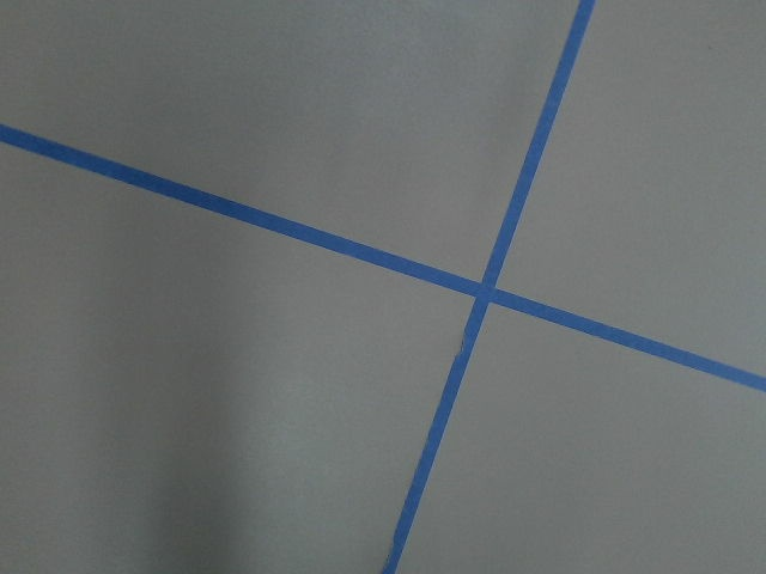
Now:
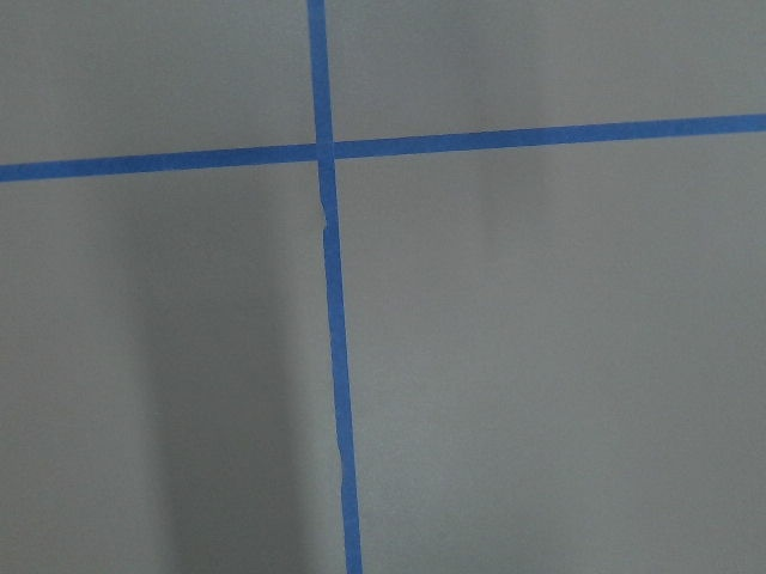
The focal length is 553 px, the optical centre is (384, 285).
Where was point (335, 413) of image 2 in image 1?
[401, 508]
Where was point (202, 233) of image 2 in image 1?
[355, 319]
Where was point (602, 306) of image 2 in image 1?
[639, 492]
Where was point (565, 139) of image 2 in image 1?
[664, 354]
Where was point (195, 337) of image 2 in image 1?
[310, 404]
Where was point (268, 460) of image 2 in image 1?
[328, 530]
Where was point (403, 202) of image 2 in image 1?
[527, 356]
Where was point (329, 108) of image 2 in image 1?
[502, 259]
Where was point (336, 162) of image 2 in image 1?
[489, 304]
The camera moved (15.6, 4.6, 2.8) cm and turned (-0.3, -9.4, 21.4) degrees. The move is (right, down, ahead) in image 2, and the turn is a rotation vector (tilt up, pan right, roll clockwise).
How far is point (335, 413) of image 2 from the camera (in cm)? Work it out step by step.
Same point in image 1: (401, 508)
Lens distortion: small
Without the rotation = (401, 508) rotated by (0.3, 9.4, -21.4) degrees = (574, 472)
Shift in x = 574 - 335 = 239 px
Pixels from centre = 574 - 384 = 190 px
Depth = (focal length * move right - pixels from centre * move ahead) / shift = (553 * 15.6 - 190 * 2.8) / 239 = (8626.8 - 532) / 239 = 8094.8 / 239 = 33.9 cm
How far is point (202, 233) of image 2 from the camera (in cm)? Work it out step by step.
Same point in image 1: (355, 319)
Lens distortion: small
Without the rotation = (355, 319) rotated by (0.3, 9.4, -21.4) degrees = (458, 308)
Shift in x = 458 - 202 = 256 px
Pixels from centre = 458 - 384 = 74 px
Depth = (focal length * move right - pixels from centre * move ahead) / shift = (553 * 15.6 - 74 * 2.8) / 256 = (8626.8 - 207.2) / 256 = 8419.6 / 256 = 32.9 cm
